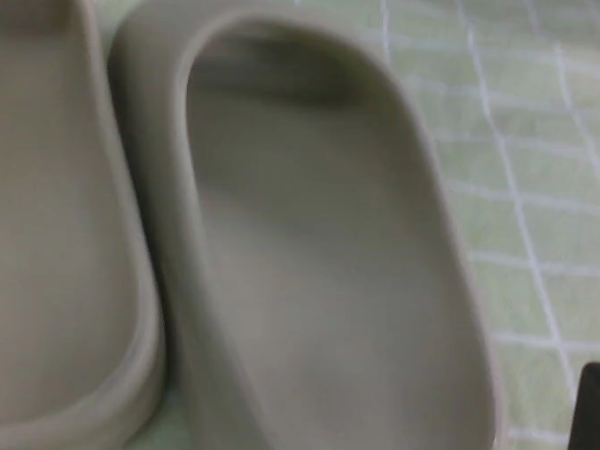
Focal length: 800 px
How do the point at (595, 67) and the point at (329, 46) compare, which is closer to the camera?
point at (329, 46)
please estimate depth for the point at (588, 44)
(in millimeters)
452
Give me the range from the camera to the point at (209, 262). (in millimeters)
217
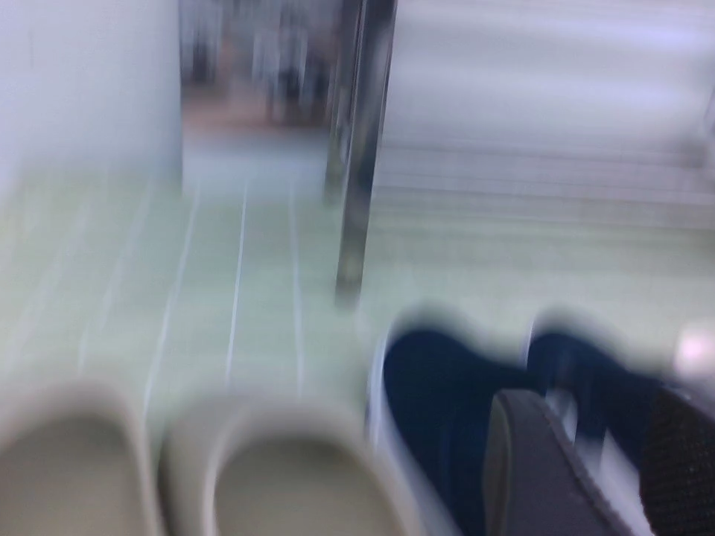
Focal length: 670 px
How do the point at (552, 418) and the point at (211, 151) compare, which is closer to the camera?
point at (552, 418)
please estimate depth for the point at (215, 102)
(in millimeters)
701
Give me the range from the camera to the point at (593, 216). (in millimeters)
822
